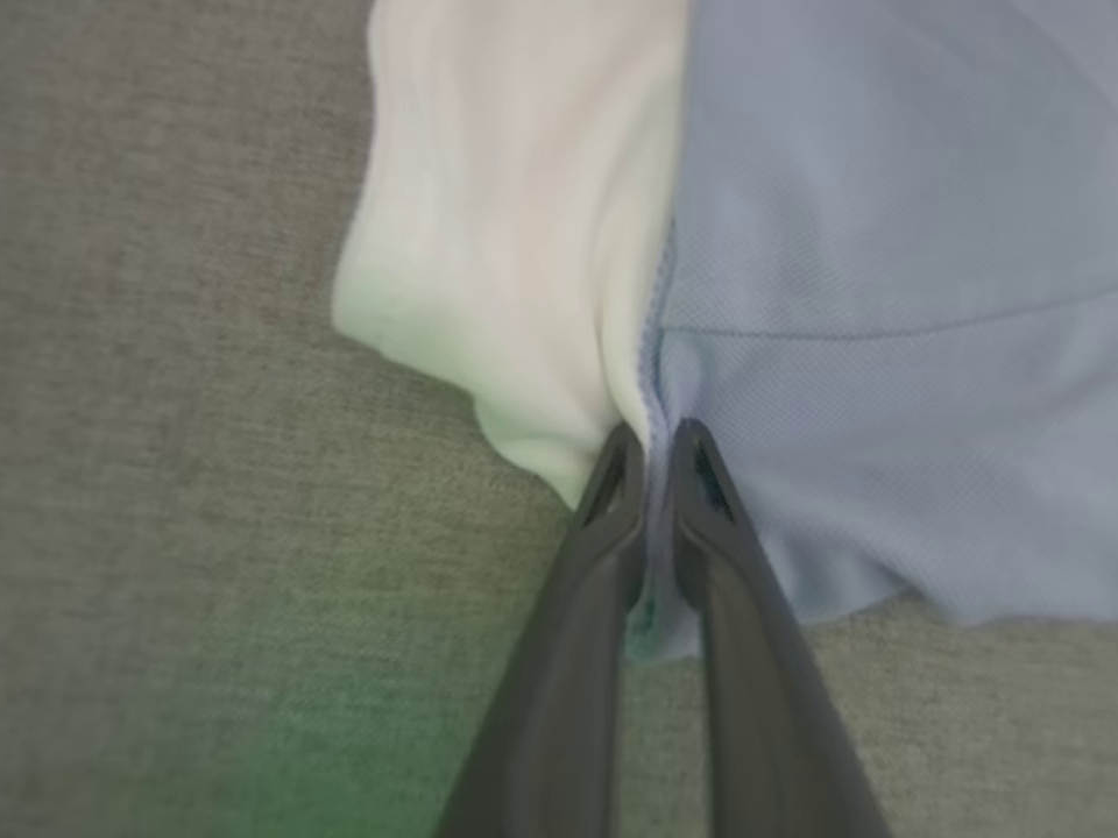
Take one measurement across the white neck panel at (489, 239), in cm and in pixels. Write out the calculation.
Physical size ≈ 5.2 cm
Endpoints: (350, 226), (660, 256)
Size in pixels = √((660 - 350)² + (256 - 226)²) = 311 px
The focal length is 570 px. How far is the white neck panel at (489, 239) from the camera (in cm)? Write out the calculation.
Depth = focal length × physical size / size in pixels = 570 × 5.2 / 311 = 9.5 cm
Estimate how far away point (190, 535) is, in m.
0.084
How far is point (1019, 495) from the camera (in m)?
0.100
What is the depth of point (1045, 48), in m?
0.116
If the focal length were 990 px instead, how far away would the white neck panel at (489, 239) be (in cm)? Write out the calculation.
Depth = focal length × physical size / size in pixels = 990 × 5.2 / 311 = 16.6 cm
